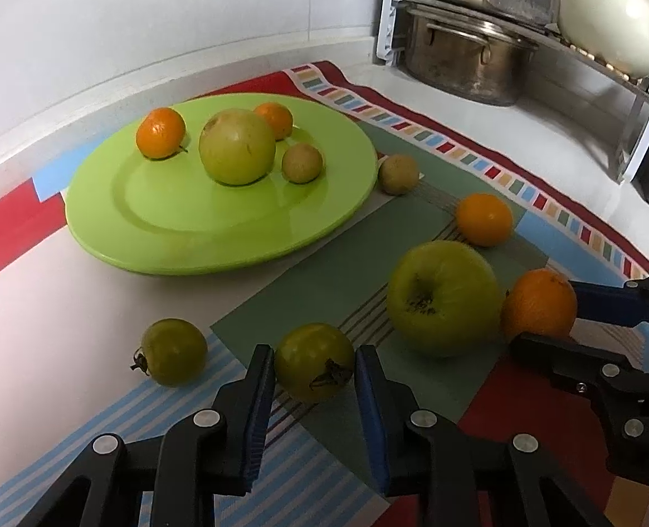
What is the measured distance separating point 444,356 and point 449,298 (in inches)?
1.05

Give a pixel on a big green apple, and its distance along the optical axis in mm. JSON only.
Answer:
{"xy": [444, 299], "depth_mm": 124}

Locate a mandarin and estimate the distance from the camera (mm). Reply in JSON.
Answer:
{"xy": [484, 219], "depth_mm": 185}

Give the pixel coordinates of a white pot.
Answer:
[608, 23]

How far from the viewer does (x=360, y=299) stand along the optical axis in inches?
6.61

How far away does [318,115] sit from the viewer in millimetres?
268

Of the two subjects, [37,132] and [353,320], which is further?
[37,132]

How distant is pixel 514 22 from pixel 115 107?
1.484 feet

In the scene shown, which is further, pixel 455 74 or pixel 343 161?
pixel 455 74

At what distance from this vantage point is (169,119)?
0.715 feet

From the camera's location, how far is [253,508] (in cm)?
10.0

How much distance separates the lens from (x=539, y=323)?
0.122 metres

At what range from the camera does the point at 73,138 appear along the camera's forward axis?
227 millimetres

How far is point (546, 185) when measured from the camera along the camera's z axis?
26.5 cm

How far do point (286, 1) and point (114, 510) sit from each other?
450 mm

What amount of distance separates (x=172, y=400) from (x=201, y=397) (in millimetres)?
13

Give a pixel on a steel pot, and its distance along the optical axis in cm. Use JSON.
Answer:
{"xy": [463, 57], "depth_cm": 35.5}

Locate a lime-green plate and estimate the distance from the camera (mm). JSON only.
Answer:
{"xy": [185, 246], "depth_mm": 166}

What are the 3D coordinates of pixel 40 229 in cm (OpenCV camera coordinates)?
(-20.6, -2.5, 18.5)

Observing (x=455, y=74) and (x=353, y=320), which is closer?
(x=353, y=320)

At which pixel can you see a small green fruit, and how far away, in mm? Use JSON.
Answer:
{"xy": [314, 361], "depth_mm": 110}

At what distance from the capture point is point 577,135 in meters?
0.392

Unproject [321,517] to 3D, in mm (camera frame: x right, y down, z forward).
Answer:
(0, 92, 100)
